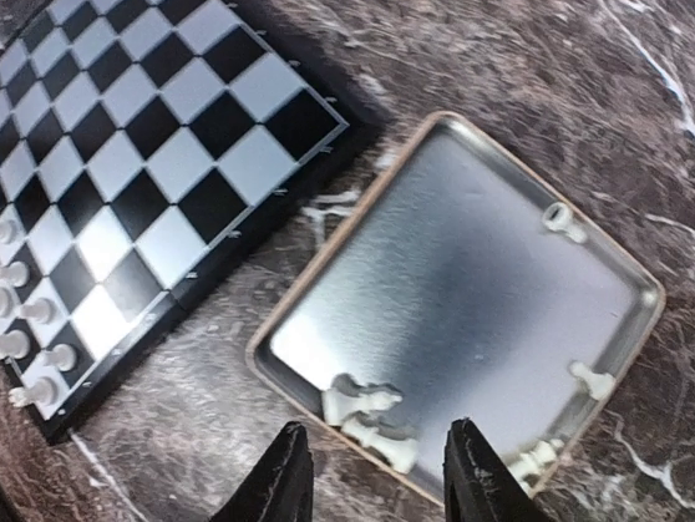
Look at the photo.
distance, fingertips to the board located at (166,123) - 202 mm
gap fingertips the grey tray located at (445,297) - 128 mm
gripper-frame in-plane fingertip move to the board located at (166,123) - Left 120 mm, up 45 mm
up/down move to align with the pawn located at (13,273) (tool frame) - Down 25 mm
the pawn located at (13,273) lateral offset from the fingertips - Left 225 mm
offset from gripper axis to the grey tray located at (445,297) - Right 34 mm, down 40 mm
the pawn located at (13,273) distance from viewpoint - 196 mm
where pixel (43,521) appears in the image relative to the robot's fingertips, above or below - Below
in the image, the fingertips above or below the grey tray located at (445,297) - Below
